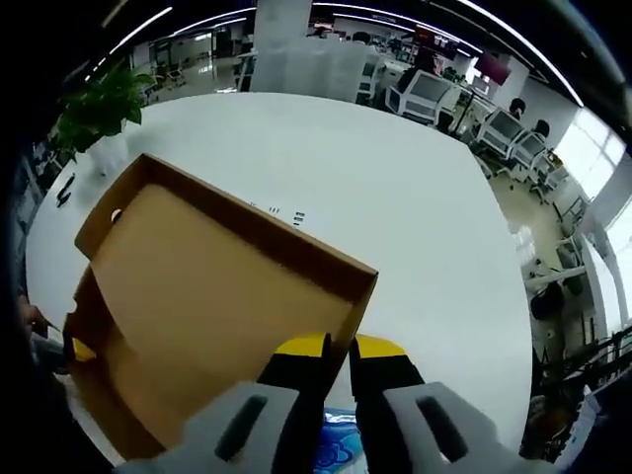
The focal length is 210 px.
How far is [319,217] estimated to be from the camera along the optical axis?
316 millimetres

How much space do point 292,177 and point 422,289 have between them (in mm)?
284

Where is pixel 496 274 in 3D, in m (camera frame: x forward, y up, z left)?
(0.309, -0.063, -0.322)

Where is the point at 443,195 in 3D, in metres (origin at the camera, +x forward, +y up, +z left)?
(0.403, 0.103, -0.248)

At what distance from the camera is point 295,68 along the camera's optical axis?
60.8 cm

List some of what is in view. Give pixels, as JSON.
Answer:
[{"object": "lid", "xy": [207, 296]}]

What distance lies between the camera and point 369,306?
0.252 meters

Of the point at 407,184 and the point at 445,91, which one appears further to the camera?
the point at 445,91

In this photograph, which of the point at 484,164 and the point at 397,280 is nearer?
the point at 397,280

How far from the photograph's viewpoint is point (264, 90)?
0.679m

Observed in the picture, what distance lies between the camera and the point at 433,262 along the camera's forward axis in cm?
30.2

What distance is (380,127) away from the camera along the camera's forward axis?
0.535 metres

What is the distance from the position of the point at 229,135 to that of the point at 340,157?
283 millimetres

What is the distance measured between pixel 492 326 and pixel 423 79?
2.153 meters

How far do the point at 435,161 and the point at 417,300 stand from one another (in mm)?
405

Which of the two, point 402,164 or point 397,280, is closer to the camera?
point 397,280

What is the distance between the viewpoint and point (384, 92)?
6.054 feet

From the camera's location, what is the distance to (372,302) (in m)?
0.256
